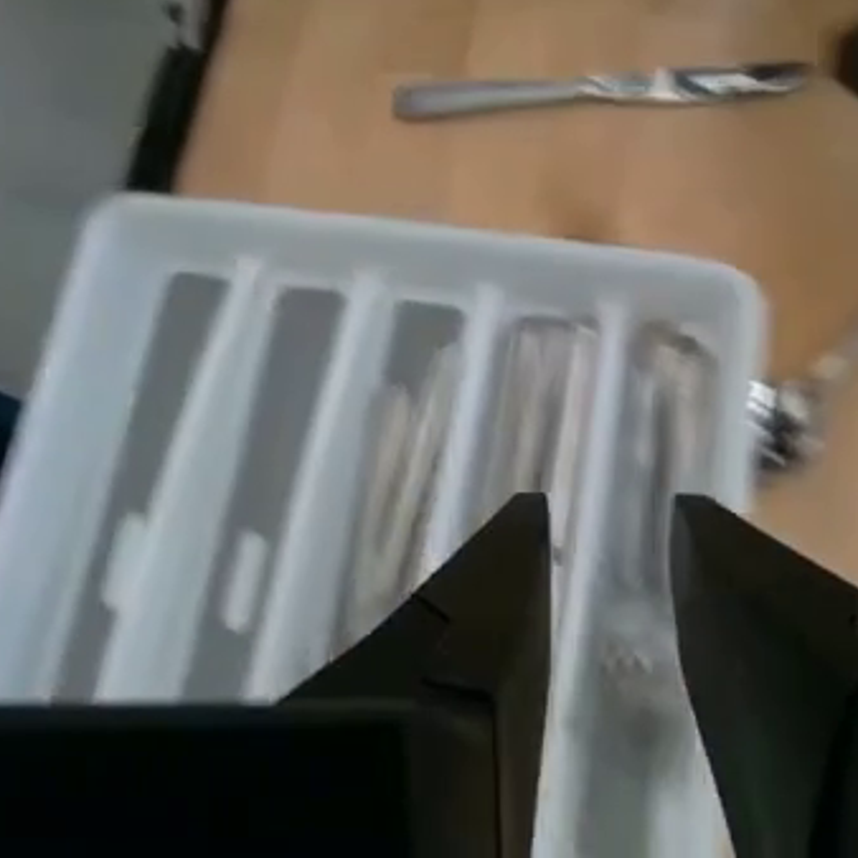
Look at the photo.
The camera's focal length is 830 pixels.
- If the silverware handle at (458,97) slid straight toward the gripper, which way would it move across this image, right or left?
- right
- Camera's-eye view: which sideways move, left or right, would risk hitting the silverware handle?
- left
